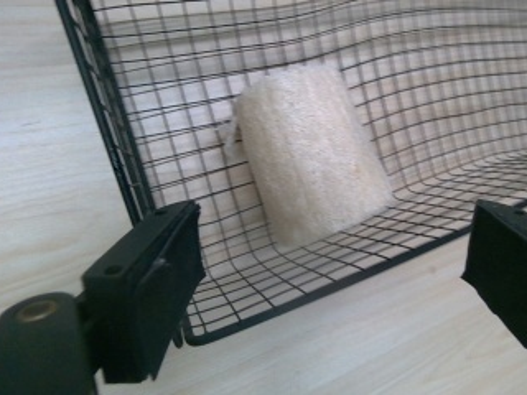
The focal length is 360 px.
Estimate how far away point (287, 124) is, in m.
0.16
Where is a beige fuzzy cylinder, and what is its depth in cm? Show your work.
Location: (321, 185)
Edges: (277, 73), (339, 228)
Apparent size = sqrt((339 - 277)**2 + (228 - 73)**2) = 167 px
Actual size ~ 7.5 cm
Depth = focal length * actual size / apparent size = 360 * 7.5 / 167 = 16.2 cm
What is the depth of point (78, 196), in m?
0.18
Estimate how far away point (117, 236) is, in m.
0.18
